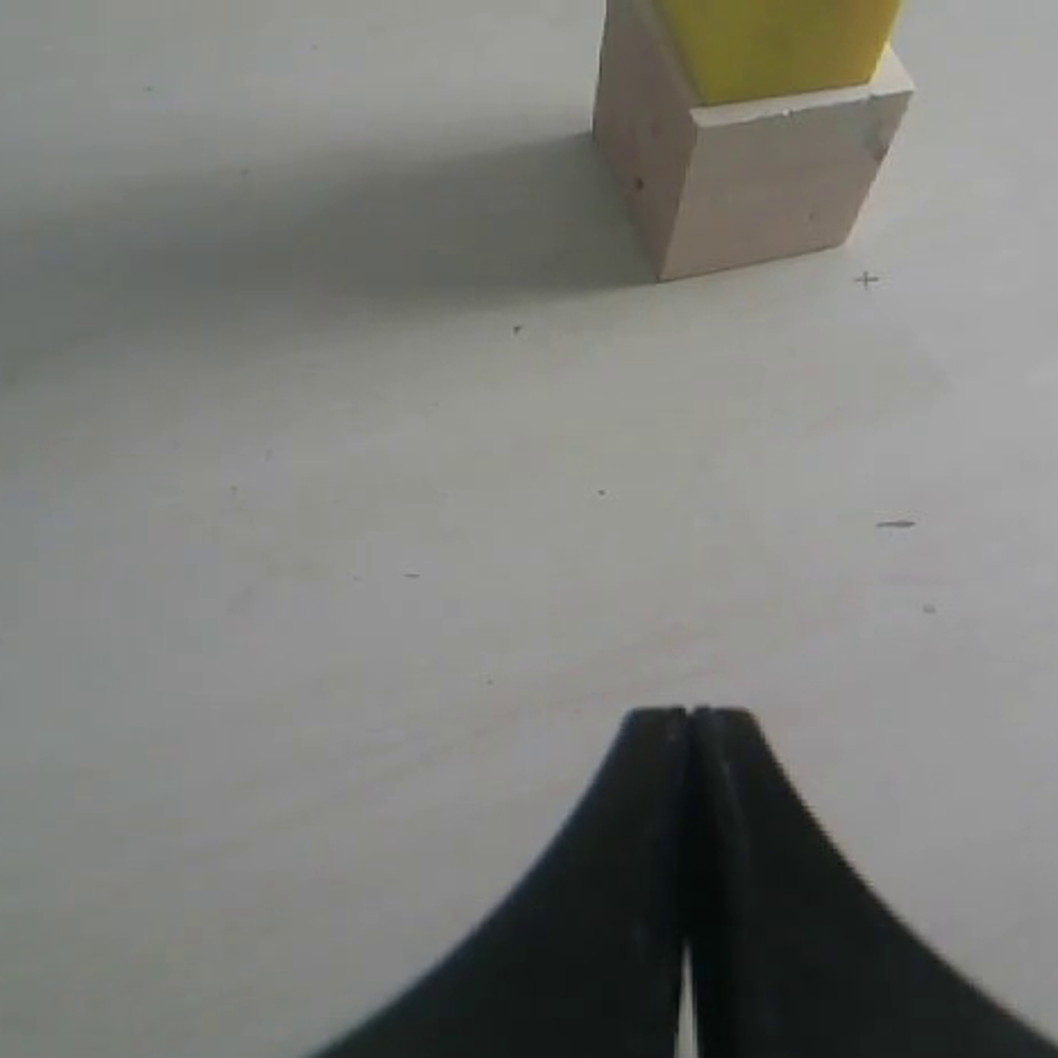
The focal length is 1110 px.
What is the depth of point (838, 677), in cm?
35.9
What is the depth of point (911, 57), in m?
0.501
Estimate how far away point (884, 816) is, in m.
0.341
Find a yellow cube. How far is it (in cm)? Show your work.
Position in the image: (745, 46)
Opposite edges: (682, 52), (882, 52)
Span in pixels = 882 − 682 = 200 px
True span ≈ 6.5 cm
Depth = focal length × true span / span in pixels = 1110 × 6.5 / 200 = 36.1 cm
